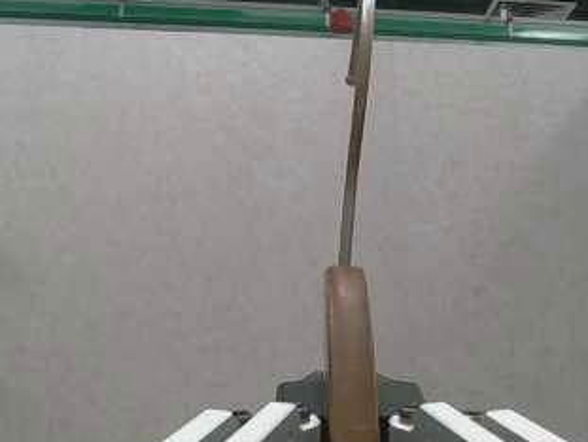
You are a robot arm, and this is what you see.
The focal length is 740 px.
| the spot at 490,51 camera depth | 1.8 m |
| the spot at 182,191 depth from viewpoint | 1.7 m |
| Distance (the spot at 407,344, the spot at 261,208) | 0.5 m |
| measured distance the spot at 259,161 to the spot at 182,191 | 0.2 m |
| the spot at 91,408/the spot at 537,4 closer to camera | the spot at 91,408 |
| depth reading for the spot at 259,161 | 1.8 m |
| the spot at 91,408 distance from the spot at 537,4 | 3.7 m |
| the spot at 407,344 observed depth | 1.7 m |
